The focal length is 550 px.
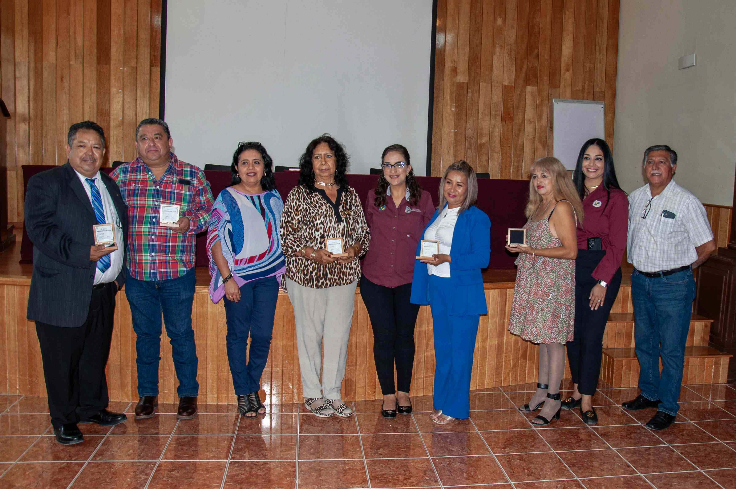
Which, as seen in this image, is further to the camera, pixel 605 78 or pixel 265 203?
pixel 605 78

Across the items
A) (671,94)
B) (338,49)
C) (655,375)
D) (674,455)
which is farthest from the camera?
(338,49)

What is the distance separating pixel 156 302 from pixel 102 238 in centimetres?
59

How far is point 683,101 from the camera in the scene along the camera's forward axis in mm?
5332

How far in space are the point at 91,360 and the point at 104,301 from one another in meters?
0.34

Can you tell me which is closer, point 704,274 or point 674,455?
point 674,455

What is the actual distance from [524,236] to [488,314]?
91cm

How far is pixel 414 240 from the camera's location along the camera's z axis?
3.16 m

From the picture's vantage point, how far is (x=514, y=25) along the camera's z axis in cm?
691

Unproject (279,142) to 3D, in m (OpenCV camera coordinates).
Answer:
(-1.06, -1.23, 6.64)

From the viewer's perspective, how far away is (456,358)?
314 cm

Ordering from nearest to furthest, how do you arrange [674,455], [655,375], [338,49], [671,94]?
[674,455]
[655,375]
[671,94]
[338,49]

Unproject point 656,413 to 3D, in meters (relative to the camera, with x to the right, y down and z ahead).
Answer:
(1.73, 1.02, 3.32)

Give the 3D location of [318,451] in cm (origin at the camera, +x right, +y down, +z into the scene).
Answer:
(-25, 106, 282)

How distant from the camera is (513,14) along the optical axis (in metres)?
6.90

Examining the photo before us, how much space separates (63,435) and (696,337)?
4252 millimetres

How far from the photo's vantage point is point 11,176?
20.8 ft

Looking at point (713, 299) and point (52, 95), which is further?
point (52, 95)

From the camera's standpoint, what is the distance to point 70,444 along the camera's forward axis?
9.25 feet

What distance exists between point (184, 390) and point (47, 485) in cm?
90

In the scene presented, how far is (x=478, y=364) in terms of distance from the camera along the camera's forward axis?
3828mm

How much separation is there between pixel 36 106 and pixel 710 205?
7031 mm

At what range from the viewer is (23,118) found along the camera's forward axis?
632 cm
